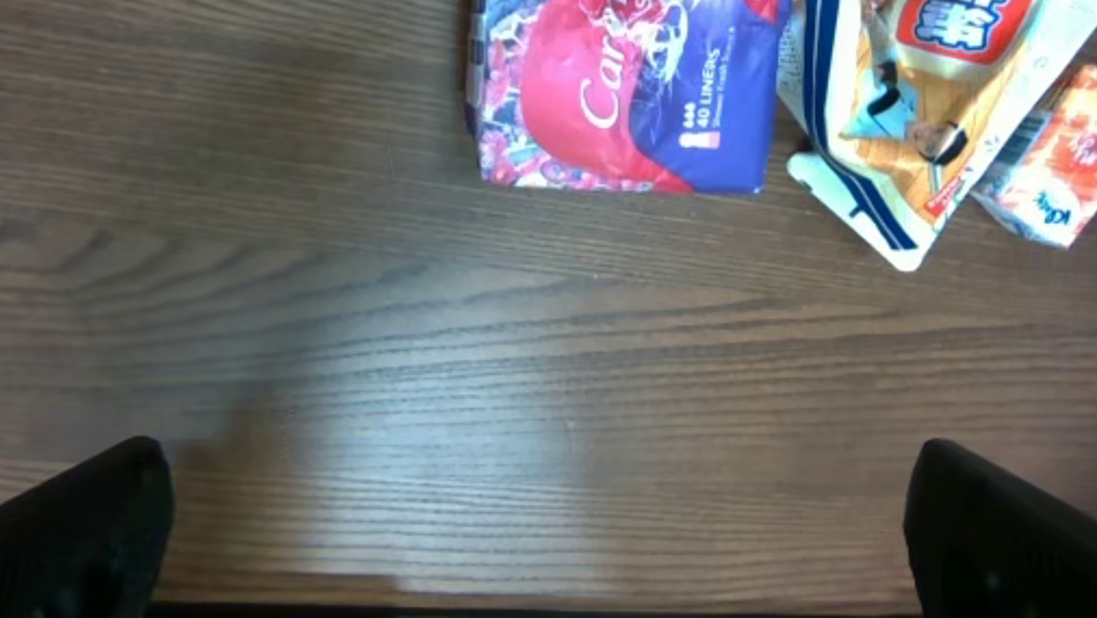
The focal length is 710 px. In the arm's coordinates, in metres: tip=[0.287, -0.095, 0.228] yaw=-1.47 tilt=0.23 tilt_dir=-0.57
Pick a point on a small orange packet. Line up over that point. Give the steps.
Small orange packet: pixel (1080, 139)
Spot straight below the gripper: (451, 161)
Offset right in the picture ≈ 0.291 m
Offset up in the picture ≈ 0.013 m
Picture right, in the arm's axes = (cos(yaw), sin(yaw)) = (cos(-1.47), sin(-1.47)) = (0.101, -0.995)
Picture up, in the arm's axes = (-sin(yaw), cos(yaw)) = (0.995, 0.101)
Move = offset right × picture right + offset up × picture up = 0.291 × (0.101, -0.995) + 0.013 × (0.995, 0.101) = (0.042, -0.288) m
Target = tip + move = (0.287, -0.095) + (0.042, -0.288) = (0.329, -0.383) m
Length of the move = √(0.042² + (-0.288)²) = 0.291 m
Already lined up (within 0.02 m)? 0.291 ≥ 0.02, so no
